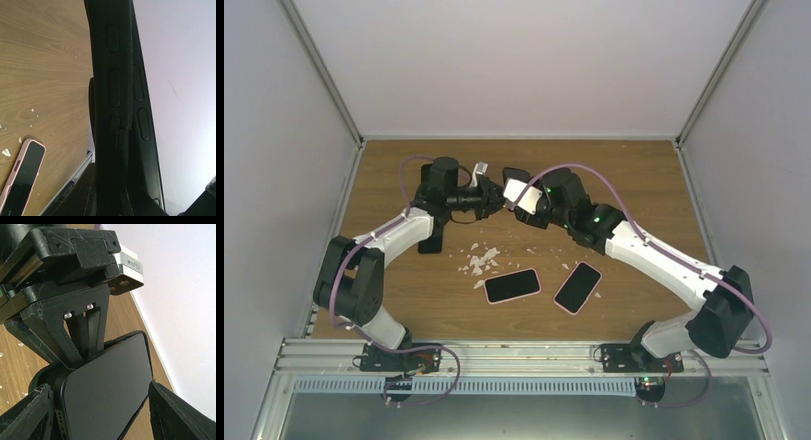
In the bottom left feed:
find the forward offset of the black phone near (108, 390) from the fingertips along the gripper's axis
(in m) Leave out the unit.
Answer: 0.029
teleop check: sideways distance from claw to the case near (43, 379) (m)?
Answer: 0.036 to the left
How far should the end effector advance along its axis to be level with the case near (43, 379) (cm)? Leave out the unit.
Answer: 1.4
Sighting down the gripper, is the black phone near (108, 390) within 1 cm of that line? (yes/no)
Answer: No.
